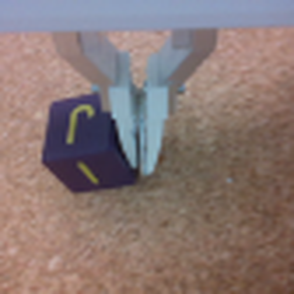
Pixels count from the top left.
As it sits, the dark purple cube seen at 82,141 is 1.7 inches tall.
